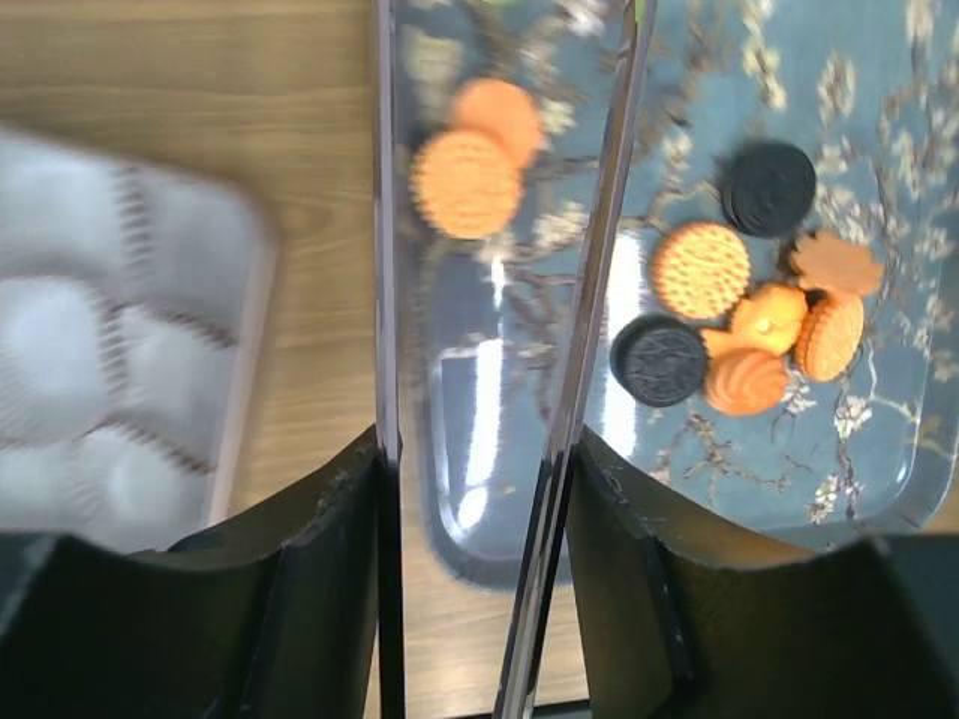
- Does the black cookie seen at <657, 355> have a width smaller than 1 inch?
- no
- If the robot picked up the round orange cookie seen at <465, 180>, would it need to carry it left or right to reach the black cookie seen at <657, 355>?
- right
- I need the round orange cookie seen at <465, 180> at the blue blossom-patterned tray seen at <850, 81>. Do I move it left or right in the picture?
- right
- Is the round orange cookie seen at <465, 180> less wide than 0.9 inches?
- no
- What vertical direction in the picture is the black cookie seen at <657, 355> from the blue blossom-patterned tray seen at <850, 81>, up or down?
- down
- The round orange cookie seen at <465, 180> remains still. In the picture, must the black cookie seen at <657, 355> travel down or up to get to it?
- up
